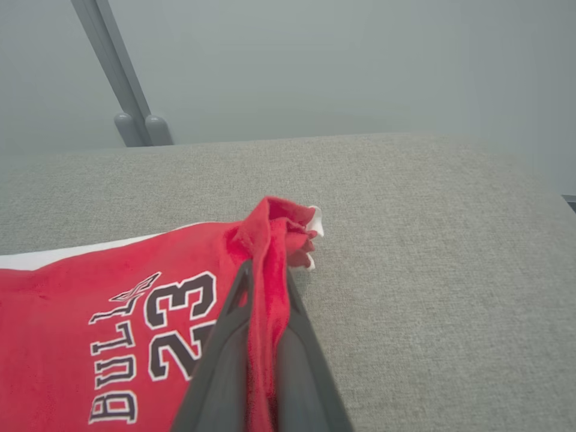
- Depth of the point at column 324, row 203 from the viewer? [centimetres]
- Roughly 22.6 cm
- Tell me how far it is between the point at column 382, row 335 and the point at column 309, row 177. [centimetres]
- Roughly 13.2 cm
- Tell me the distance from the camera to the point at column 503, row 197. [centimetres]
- Roughly 23.5 cm
